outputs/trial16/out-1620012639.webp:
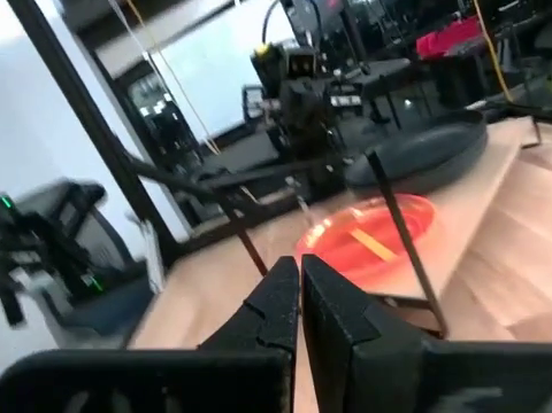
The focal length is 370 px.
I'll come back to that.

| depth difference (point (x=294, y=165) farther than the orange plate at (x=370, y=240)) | 1.1 feet |
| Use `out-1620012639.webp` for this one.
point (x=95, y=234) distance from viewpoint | 6.5 feet |
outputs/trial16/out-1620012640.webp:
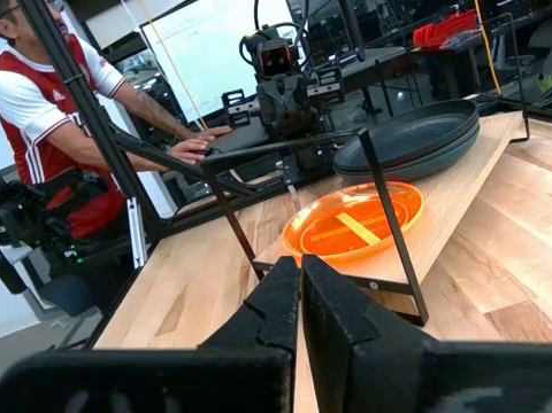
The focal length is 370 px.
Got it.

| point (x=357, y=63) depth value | 3.5 feet |
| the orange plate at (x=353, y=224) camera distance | 1.4 feet |
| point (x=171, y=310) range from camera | 1.7 feet |
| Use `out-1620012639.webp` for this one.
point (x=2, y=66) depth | 7.3 feet |
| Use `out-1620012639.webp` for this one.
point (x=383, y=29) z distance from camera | 9.5 feet |
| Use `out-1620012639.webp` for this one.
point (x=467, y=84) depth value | 8.1 feet |
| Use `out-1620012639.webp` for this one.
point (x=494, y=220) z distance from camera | 1.5 feet |
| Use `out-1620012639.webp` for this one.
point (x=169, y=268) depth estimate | 2.6 feet |
